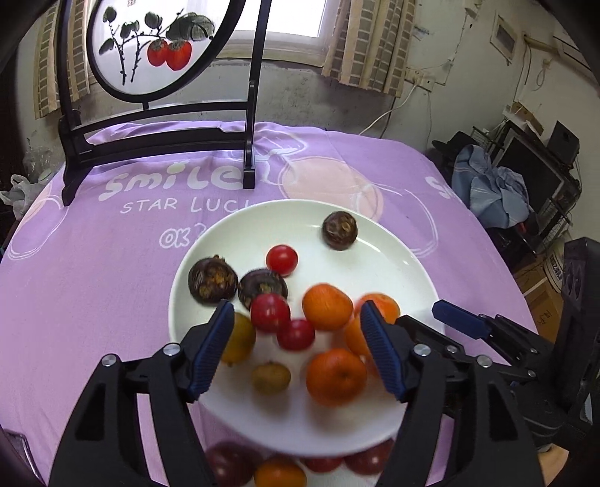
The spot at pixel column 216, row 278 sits 18.2 centimeters from the camera.
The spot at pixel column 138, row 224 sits 23.9 centimeters from the camera.
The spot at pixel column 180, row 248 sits 23.3 centimeters from the camera.
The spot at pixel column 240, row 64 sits 67.2 centimeters from the camera.
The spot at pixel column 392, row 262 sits 25.2 centimeters from the camera.
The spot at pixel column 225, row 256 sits 21.9 centimeters from the camera.
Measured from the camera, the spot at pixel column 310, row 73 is 74.8 centimeters away.
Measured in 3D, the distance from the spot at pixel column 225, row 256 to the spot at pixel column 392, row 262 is 18.5 centimeters.
